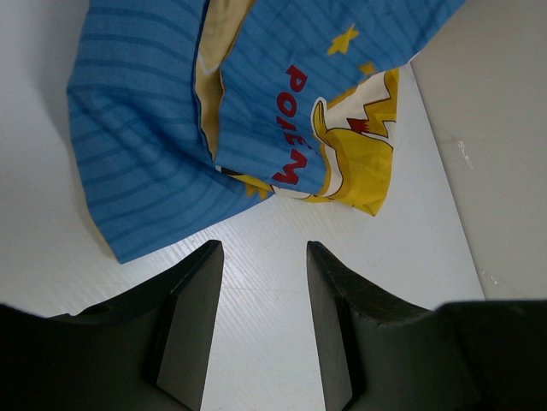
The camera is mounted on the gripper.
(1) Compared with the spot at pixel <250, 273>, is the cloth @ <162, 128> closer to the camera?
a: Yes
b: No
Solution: a: Yes
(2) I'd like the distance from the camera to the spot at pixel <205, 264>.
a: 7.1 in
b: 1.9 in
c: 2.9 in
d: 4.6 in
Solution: d: 4.6 in
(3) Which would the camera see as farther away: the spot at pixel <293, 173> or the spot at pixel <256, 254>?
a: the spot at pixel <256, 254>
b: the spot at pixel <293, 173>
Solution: a: the spot at pixel <256, 254>
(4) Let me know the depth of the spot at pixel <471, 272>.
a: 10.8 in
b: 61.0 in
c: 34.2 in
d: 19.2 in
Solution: d: 19.2 in
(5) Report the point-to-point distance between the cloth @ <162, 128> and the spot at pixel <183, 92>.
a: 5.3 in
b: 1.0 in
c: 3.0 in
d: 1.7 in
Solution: b: 1.0 in
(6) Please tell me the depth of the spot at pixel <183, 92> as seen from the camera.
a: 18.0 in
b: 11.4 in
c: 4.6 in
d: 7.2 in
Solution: d: 7.2 in
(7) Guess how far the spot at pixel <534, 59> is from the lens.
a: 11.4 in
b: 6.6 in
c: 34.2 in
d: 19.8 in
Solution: a: 11.4 in
